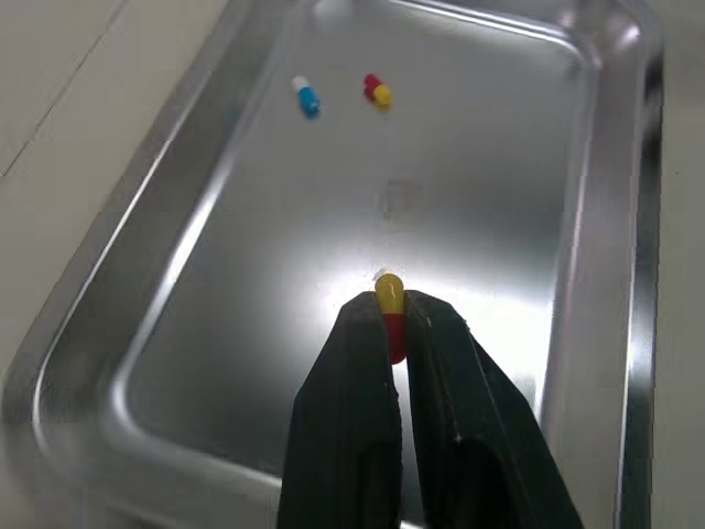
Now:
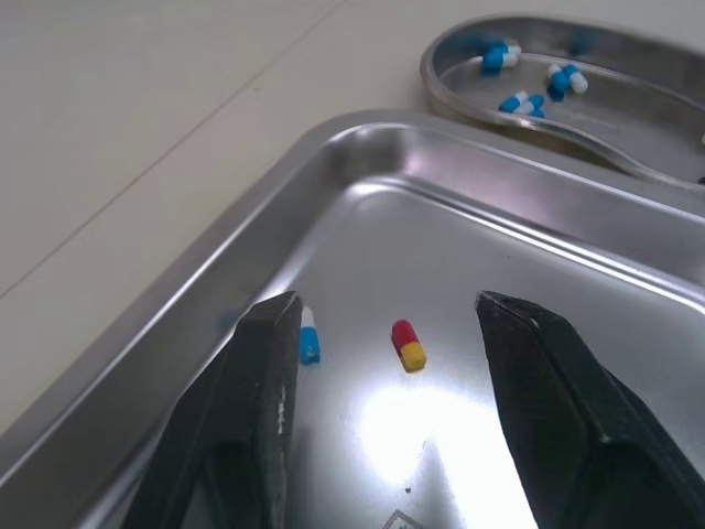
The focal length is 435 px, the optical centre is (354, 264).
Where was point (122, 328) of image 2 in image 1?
[176, 107]
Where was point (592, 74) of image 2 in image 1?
out of view
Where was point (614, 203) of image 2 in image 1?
out of view
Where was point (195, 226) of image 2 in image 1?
[180, 52]
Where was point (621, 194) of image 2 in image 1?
out of view
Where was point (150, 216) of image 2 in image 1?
[136, 50]
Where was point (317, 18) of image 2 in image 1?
out of view
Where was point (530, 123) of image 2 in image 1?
out of view
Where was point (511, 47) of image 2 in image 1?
out of view
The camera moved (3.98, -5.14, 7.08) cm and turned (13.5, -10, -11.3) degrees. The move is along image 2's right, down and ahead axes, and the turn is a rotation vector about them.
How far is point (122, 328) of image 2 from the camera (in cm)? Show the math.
Match in image 1: (176, 107)
Lens distortion: small
With the camera's turn undone = (176, 107) rotated by (-13.5, 10, 11.3) degrees = (288, 199)
Shift in x = 288 - 122 = 166 px
Pixels from centre = 288 - 354 = -66 px
Depth = (focal length * move right - pixels from centre * move ahead) / shift = (435 * 3.98 - (-66) * 7.08) / 166 = (1731.3 - (-467.28)) / 166 = 2198.58 / 166 = 13.2 cm
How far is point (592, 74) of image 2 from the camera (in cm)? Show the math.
Match in image 1: out of view, so can't triangulate
Depth by eye ≈ 25.1 cm
